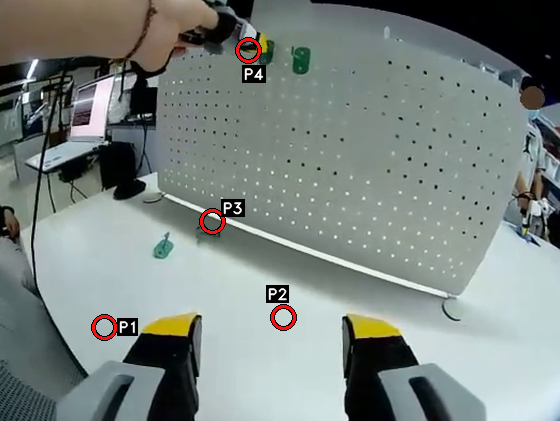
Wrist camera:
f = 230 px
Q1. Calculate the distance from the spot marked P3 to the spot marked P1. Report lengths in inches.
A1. Straight line: 12.0 inches.

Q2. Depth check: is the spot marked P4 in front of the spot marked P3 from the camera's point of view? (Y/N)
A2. Y

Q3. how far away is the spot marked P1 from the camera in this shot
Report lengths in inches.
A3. The camera is 7.4 inches from the spot marked P1.

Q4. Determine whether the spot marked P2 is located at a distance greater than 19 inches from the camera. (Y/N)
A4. N

